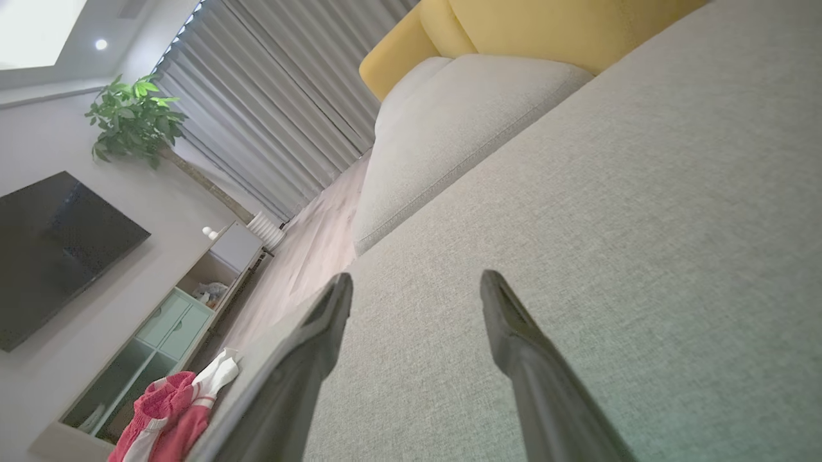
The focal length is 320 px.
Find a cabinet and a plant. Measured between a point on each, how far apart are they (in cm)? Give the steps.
Cabinet: pixel (161, 328), depth ~ 192.8 cm
Plant: pixel (132, 119), depth ~ 247.0 cm
Difference in the image plane ~ 171.1 cm
Depth difference = 247.0 - 192.8 = 54.2 cm
Distance = sqrt(difference in the image plane**2 + depth difference**2) = sqrt(171.1**2 + 54.2**2) = 179.5 cm
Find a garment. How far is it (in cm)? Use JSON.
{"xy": [173, 410], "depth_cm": 41.5}
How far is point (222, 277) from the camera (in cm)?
267.0
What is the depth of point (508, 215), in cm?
27.8
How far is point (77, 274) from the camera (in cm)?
191.3
